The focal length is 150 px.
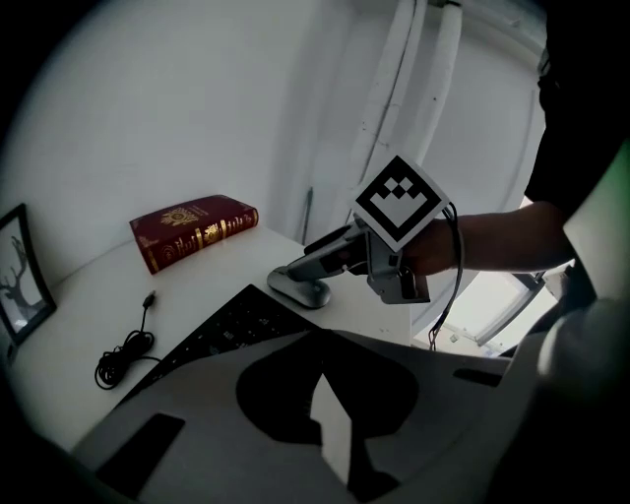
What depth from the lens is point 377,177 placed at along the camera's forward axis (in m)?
0.11

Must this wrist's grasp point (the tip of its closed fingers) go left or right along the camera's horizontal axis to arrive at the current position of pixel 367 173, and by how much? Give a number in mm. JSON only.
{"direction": "right", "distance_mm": 189}

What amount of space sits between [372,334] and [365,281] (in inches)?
4.83

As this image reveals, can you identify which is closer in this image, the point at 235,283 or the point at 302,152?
the point at 235,283

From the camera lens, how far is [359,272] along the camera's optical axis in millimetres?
174

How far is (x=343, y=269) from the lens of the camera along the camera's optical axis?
16.3 cm

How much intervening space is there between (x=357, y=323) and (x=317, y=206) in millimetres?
798

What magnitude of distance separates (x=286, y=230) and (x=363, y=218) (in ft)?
2.67

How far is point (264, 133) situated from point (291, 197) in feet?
1.22

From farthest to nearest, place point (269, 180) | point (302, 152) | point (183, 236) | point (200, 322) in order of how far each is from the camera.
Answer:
1. point (302, 152)
2. point (269, 180)
3. point (183, 236)
4. point (200, 322)

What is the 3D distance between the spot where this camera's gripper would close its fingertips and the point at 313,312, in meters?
0.11

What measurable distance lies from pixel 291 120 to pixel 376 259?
0.69m

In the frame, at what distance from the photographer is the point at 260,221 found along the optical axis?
65.3 cm

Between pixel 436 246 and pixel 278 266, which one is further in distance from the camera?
pixel 278 266

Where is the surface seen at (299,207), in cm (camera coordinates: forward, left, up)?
(89.5, 10.6, 28.7)

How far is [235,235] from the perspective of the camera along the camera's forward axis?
332 millimetres

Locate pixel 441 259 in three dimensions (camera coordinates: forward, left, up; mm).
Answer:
(128, -130, -6)

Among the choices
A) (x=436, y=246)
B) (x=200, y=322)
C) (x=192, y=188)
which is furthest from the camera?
(x=192, y=188)

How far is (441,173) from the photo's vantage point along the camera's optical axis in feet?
1.69

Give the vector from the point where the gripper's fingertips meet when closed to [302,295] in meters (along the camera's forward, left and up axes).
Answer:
(0.110, 0.029, -0.011)

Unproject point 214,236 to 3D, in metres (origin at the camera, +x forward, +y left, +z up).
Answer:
(0.277, 0.217, 0.035)

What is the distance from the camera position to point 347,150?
67.1cm

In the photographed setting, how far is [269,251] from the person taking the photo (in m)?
0.31

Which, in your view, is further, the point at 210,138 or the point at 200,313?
the point at 210,138

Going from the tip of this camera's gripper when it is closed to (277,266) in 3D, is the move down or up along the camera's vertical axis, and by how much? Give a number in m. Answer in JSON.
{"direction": "up", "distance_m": 0.028}

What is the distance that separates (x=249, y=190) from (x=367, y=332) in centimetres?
58.3

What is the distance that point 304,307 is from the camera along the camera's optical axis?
21.9cm
